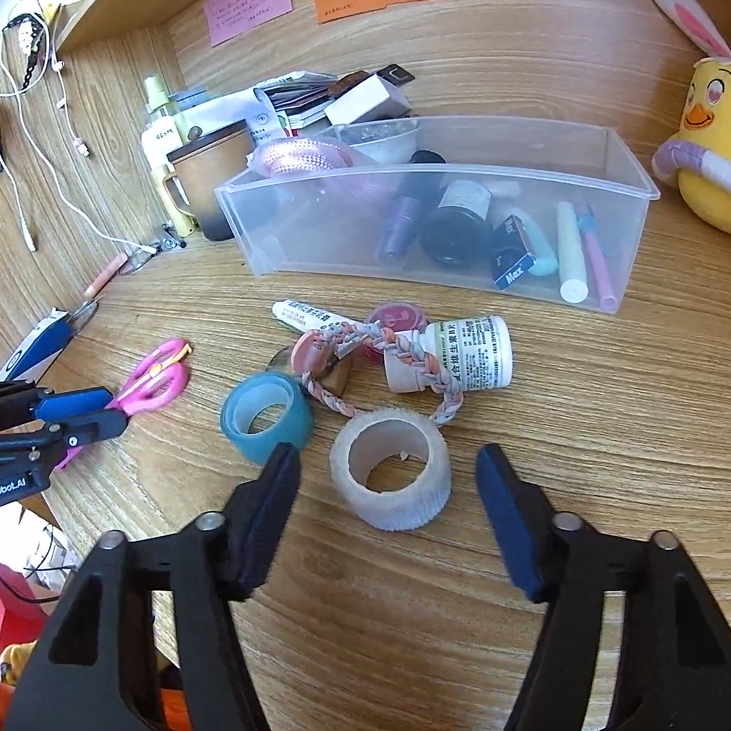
Could you tell me the width of the translucent tape roll at (371, 437)?
[A] 2.2 centimetres
[B] 3.7 centimetres
Answer: [B] 3.7 centimetres
Tell me the distance from the camera to the blue tape roll at (259, 392).
[A] 32.4 centimetres
[B] 15.5 centimetres
Answer: [B] 15.5 centimetres
Quick one: depth of the bottle at (455, 231)?
[A] 17.0 centimetres
[B] 29.1 centimetres
[C] 50.0 centimetres
Answer: [A] 17.0 centimetres
